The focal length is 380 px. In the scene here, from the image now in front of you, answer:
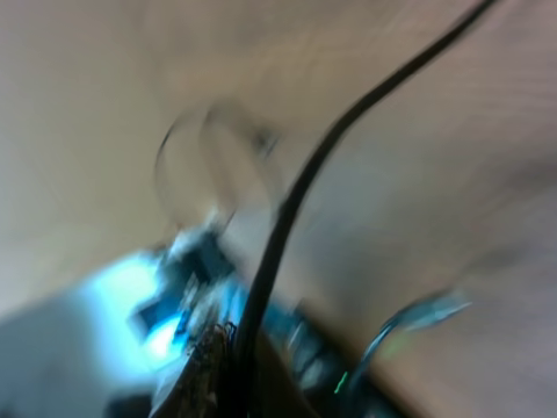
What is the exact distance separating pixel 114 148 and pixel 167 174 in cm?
12.7

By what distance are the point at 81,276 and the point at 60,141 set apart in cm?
30.0

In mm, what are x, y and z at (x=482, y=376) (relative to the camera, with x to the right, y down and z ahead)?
(138, 114, 267)

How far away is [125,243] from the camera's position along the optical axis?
822 mm

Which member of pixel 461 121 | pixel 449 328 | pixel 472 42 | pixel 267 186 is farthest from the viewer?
pixel 267 186

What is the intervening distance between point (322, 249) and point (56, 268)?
0.64 metres

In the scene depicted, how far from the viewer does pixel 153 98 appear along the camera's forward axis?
2.490 ft

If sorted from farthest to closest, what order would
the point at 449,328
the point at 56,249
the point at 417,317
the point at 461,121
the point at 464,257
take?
the point at 56,249, the point at 417,317, the point at 449,328, the point at 464,257, the point at 461,121

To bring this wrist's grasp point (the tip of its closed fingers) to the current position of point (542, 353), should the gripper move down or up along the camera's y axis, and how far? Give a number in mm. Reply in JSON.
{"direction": "down", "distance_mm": 43}

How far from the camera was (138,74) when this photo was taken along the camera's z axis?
2.402 ft

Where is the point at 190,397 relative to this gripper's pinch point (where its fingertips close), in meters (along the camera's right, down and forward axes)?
(-0.006, -0.004, -0.035)

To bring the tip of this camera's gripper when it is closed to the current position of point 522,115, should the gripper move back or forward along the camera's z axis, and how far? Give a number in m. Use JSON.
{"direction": "forward", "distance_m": 0.074}

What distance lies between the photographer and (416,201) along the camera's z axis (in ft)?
0.82

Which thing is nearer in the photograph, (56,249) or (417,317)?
(417,317)

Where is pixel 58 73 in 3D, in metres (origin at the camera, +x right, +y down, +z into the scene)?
(-0.410, -0.253, 0.665)

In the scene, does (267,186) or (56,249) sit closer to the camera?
(267,186)

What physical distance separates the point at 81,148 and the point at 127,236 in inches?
8.47

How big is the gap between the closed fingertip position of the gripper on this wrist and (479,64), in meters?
0.16

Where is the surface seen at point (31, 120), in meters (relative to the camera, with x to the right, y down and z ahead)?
(-0.462, -0.167, 0.664)

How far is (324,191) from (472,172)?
0.16 meters

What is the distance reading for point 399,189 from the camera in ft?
0.85

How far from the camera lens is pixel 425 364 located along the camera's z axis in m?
0.33

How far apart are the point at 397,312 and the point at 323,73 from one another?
8.08 inches

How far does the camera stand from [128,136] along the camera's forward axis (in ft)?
2.48

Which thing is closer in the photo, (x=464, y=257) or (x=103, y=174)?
(x=464, y=257)

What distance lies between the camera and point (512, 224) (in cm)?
19.6

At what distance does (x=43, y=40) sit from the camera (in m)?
0.64
